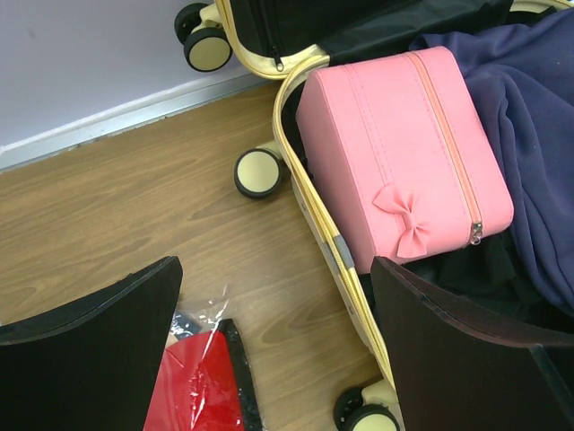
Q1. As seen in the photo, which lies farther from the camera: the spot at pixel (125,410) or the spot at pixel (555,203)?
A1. the spot at pixel (555,203)

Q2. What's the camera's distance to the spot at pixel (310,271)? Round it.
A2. approx. 17 inches

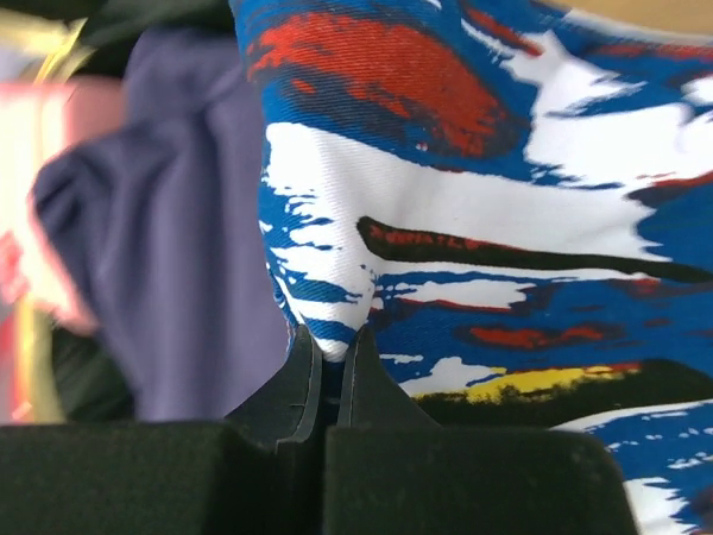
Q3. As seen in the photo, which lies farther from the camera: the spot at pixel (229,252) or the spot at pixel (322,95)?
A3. the spot at pixel (229,252)

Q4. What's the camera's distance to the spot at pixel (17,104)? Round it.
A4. approx. 15 inches

